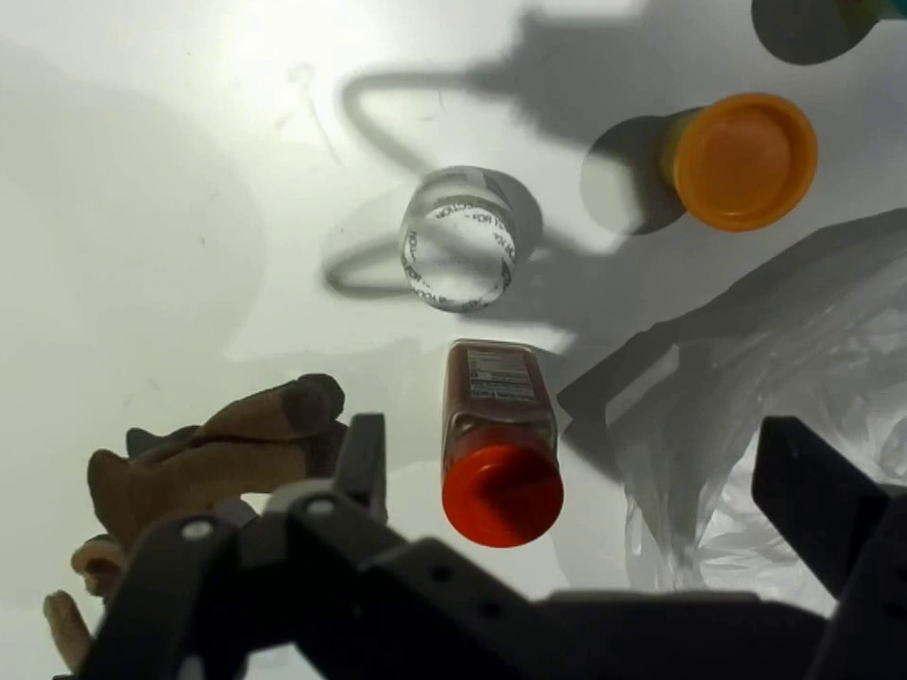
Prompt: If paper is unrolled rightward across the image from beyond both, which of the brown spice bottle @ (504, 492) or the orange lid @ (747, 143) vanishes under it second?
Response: the orange lid

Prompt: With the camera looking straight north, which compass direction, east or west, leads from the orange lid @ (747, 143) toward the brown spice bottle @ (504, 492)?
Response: west

